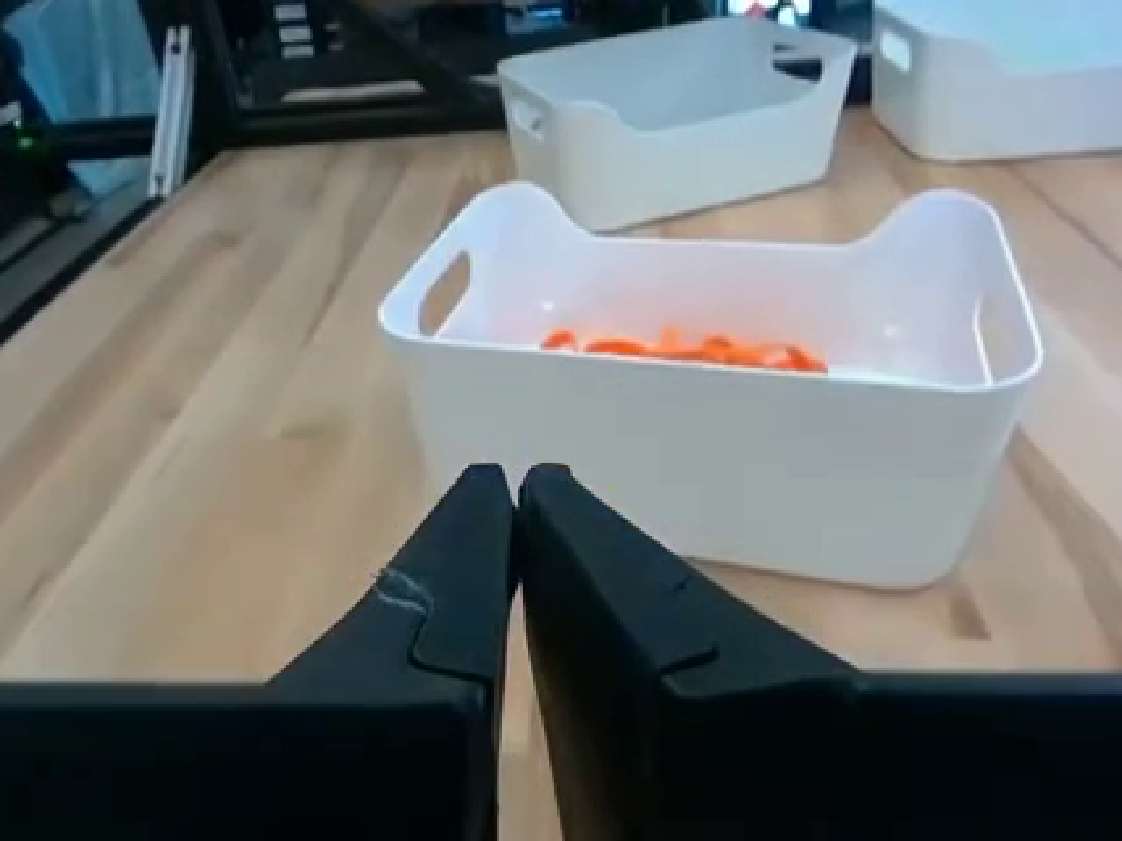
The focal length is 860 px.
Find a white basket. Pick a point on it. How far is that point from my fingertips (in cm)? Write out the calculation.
Where the fingertips would meet: pixel (528, 510), depth ~ 10.9 cm
White basket: pixel (807, 474), depth ~ 24.6 cm
Ahead = object depth - fingertip depth = 24.6 - 10.9 = 13.7 cm
Right of the fingertips ~ 9.4 cm
Down from the fingertips ~ 1.3 cm
Straight-line distance = sqrt(ahead**2 + right**2 + down**2) = sqrt(13.7**2 + 9.4**2 + 1.3**2) = 16.7 cm
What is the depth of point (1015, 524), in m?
0.277
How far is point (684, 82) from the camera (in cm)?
61.5
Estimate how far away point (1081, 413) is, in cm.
31.7
